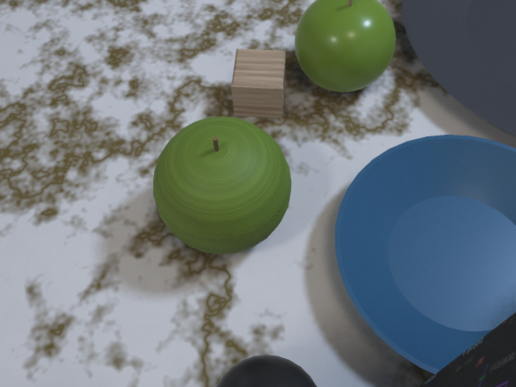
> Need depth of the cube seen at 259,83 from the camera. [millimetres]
362
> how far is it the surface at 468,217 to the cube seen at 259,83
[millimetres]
161
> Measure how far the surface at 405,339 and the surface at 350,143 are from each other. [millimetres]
144
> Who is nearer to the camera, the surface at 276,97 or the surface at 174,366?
surface at 174,366
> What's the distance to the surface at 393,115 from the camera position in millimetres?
389
